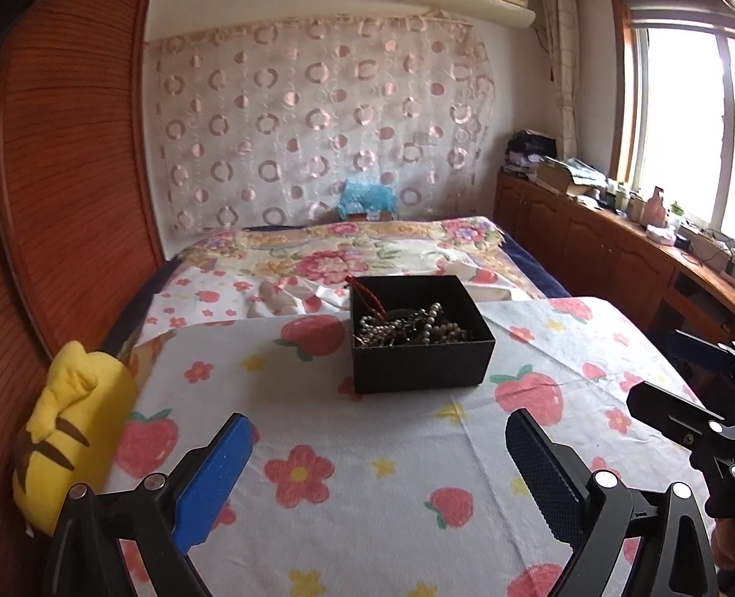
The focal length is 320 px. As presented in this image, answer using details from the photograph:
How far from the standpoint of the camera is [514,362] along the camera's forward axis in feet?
1.04

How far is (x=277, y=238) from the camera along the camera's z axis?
1363 mm

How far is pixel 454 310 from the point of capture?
0.36m

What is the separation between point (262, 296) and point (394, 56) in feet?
5.82

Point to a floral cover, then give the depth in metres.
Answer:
(340, 259), 1.208 metres

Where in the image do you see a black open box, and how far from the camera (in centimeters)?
(422,359), 26.6 centimeters

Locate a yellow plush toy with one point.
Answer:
(73, 433)

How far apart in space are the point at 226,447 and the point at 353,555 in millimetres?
146

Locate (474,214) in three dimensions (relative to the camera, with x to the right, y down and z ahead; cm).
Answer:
(79.7, -64.2, 222.3)

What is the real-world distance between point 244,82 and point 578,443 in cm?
224.4

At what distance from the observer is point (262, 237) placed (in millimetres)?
1361

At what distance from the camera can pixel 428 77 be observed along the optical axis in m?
1.70

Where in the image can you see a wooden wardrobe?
[62,192]

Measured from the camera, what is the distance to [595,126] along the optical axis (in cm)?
145.4

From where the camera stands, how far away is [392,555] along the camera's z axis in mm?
158

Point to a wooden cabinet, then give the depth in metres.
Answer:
(614, 248), 1.161 metres

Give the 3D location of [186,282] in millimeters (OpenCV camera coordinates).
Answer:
(-611, -64, 941)

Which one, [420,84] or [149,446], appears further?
[420,84]

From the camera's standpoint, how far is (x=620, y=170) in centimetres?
138.8

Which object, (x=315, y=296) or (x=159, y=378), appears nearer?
(x=159, y=378)

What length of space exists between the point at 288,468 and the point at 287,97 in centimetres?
207.7

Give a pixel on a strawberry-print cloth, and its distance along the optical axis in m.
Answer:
(360, 469), 0.219 m

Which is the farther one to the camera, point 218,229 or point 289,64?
point 218,229
